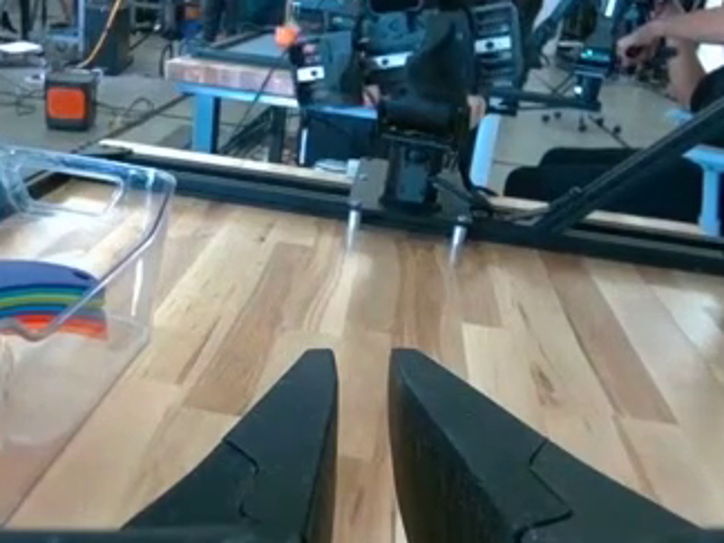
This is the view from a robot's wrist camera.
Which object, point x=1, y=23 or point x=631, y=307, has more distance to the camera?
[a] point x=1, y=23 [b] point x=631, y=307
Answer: a
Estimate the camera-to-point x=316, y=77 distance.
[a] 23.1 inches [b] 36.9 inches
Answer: a
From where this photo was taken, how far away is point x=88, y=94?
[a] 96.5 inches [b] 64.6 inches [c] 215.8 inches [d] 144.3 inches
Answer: d
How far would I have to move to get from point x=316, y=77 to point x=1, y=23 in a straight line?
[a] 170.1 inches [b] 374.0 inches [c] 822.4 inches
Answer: a
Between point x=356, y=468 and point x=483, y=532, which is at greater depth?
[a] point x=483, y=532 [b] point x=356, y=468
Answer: b
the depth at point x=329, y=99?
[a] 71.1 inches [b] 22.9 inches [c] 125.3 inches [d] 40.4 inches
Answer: b
